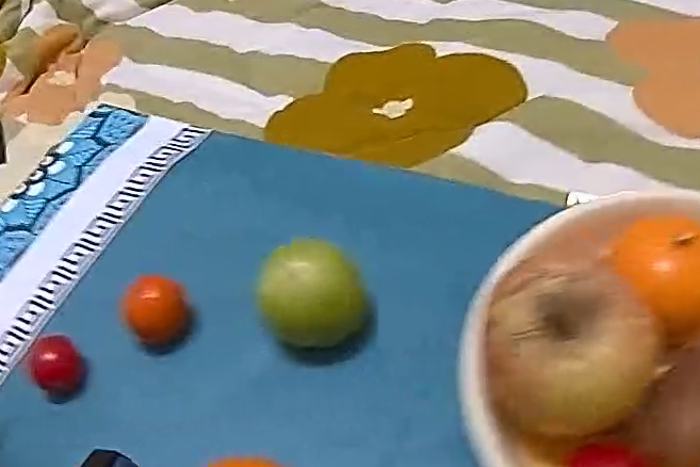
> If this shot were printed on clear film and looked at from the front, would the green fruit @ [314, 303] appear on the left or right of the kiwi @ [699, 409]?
left
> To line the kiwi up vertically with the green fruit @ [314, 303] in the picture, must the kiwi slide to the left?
yes
